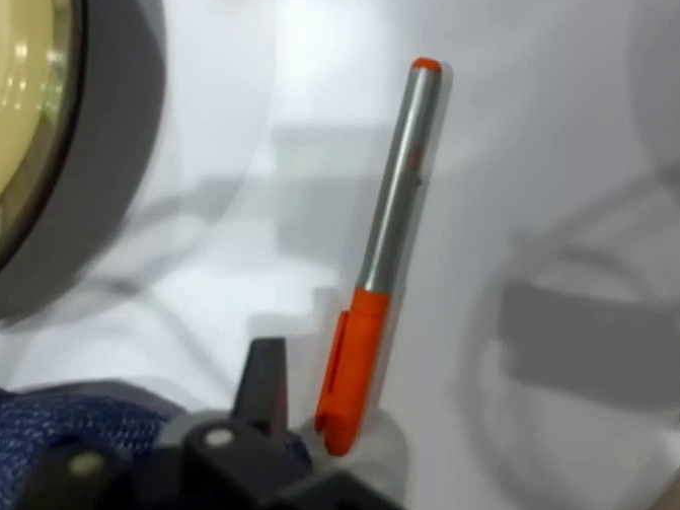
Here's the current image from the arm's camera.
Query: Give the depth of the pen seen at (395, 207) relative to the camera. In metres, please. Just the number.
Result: 0.246
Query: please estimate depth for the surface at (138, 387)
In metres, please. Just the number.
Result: 0.270
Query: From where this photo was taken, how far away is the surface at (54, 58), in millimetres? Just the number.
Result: 200
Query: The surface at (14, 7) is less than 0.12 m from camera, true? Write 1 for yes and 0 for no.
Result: 0
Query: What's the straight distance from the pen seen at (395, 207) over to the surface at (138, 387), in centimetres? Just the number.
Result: 11.5
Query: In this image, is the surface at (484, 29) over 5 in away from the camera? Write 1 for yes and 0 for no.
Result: 1
